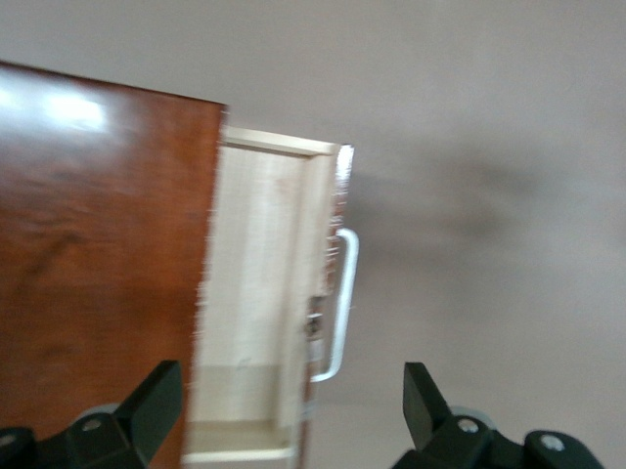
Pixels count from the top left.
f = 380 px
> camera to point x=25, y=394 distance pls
About 29.0 cm.
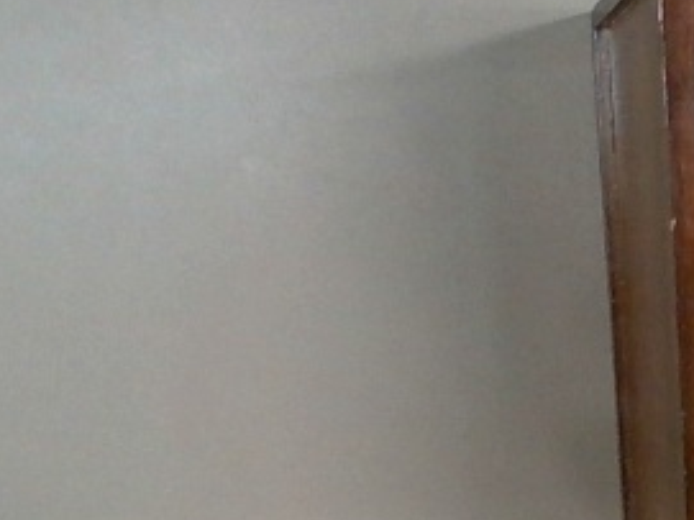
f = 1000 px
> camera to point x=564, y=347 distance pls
About 61.6 cm.
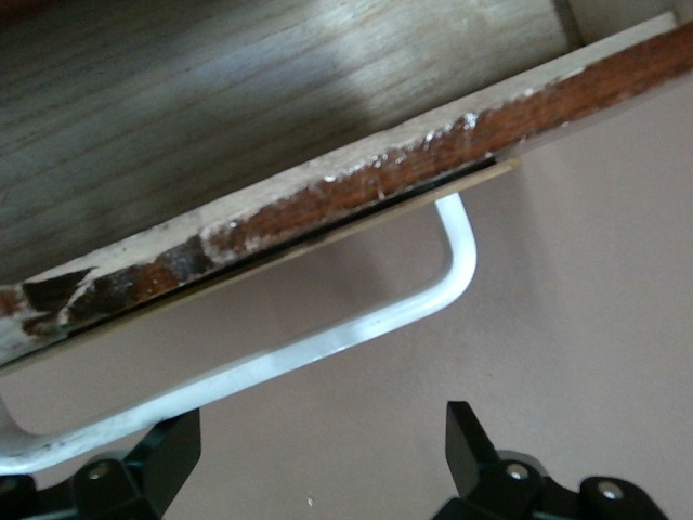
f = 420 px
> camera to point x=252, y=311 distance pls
About 27.6 cm.
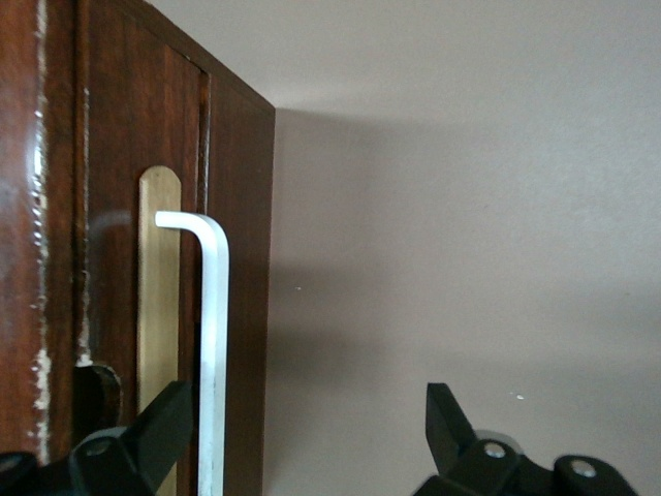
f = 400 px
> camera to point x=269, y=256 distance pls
About 33.6 cm.
